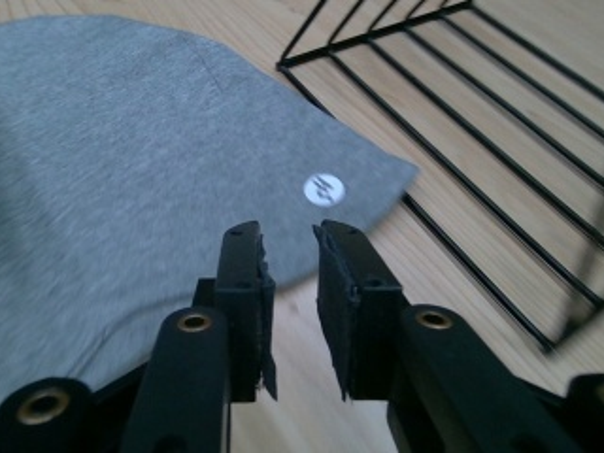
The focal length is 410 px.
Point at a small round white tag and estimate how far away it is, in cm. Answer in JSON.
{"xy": [325, 189], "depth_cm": 19.1}
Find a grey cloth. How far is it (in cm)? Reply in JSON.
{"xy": [78, 140], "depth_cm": 19.8}
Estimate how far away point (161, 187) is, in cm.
18.6
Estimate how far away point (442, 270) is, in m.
0.17
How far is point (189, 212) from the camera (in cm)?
18.0
